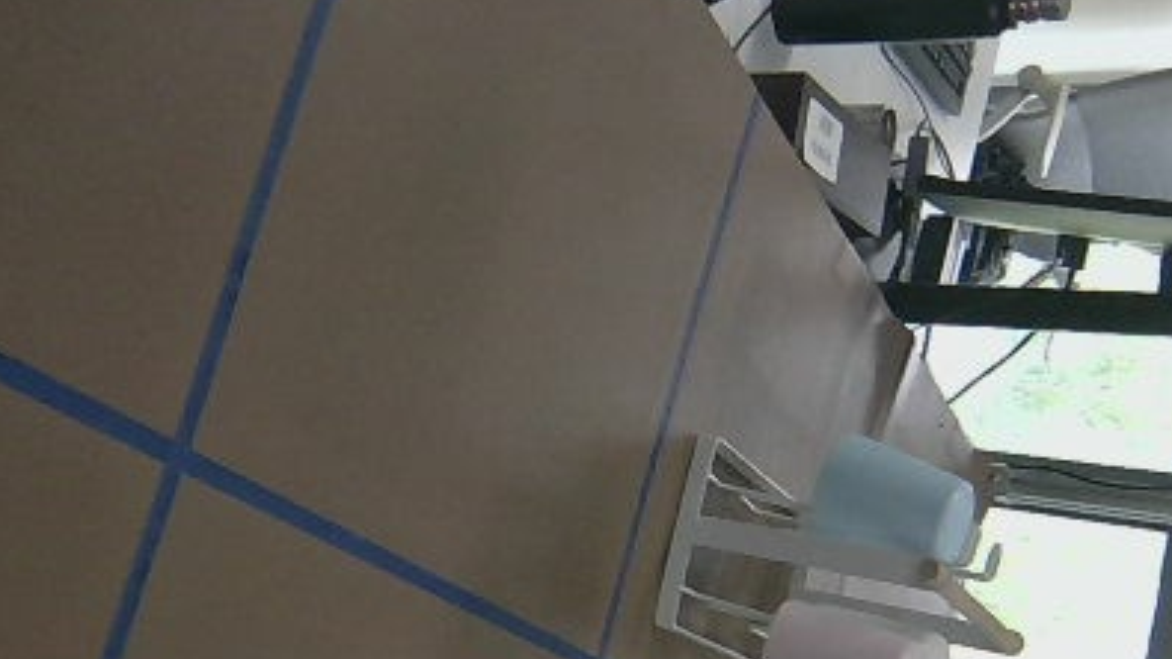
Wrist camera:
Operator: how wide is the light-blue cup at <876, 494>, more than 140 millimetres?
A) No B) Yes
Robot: A
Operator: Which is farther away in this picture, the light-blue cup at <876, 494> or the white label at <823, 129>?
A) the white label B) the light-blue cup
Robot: A
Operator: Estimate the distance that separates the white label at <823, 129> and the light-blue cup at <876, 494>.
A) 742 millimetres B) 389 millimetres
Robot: B
